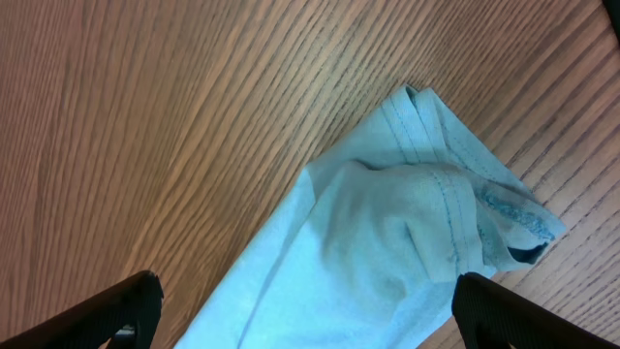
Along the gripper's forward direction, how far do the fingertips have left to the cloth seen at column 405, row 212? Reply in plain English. Measured along the approach axis, the fingertips are short of the cloth by 6.5 centimeters.
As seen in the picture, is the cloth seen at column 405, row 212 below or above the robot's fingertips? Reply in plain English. In the picture, the cloth seen at column 405, row 212 is above the robot's fingertips.
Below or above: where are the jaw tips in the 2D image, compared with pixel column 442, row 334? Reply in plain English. In the 2D image, the jaw tips are above pixel column 442, row 334.
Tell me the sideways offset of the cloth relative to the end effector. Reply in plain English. The lateral shift required before the jaws line up with the cloth is 4.9 centimeters to the right.
